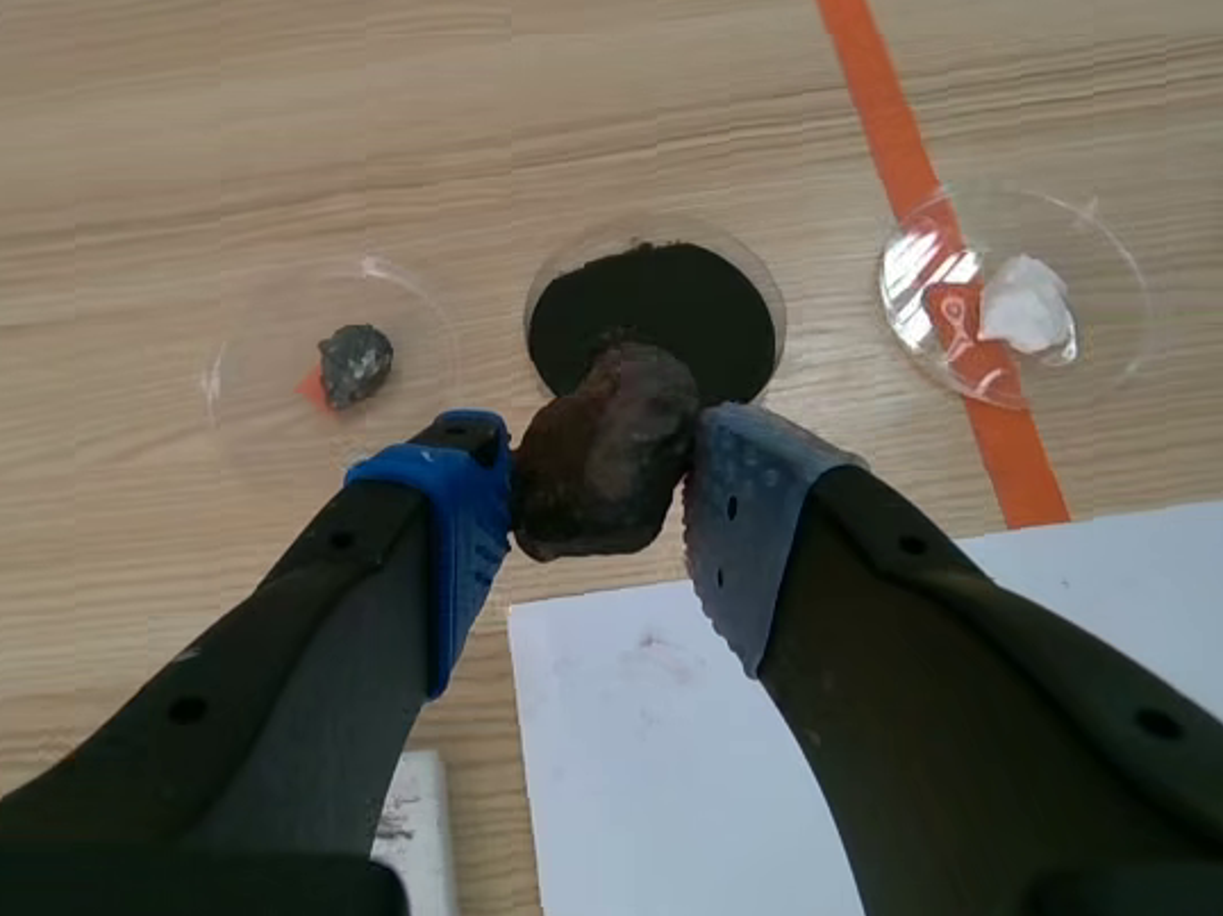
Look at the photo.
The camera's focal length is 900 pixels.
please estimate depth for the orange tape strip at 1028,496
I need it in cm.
28.2
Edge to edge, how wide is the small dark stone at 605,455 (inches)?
1.0
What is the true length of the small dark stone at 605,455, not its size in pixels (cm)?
3.8
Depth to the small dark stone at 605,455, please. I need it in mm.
141
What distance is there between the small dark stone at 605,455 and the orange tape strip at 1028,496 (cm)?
20.5
